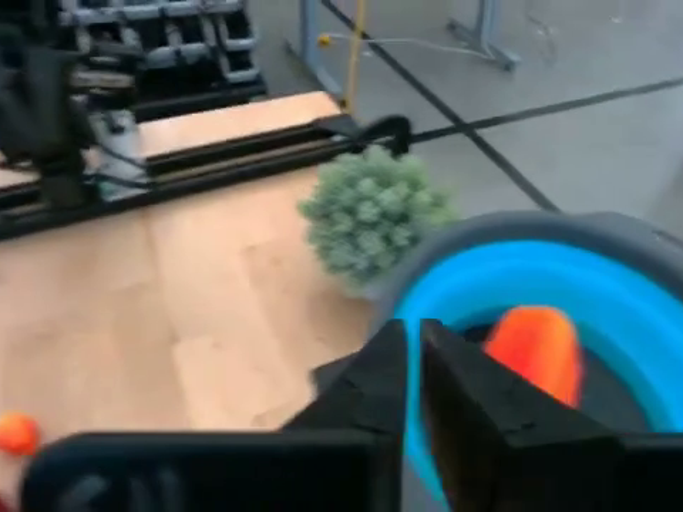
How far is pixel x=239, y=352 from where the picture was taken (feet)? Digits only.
1.4
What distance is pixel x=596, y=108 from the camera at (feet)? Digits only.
8.2
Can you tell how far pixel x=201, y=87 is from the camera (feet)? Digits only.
6.9
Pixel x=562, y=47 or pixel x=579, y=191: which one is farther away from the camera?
pixel x=562, y=47
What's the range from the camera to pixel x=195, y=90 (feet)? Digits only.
6.8
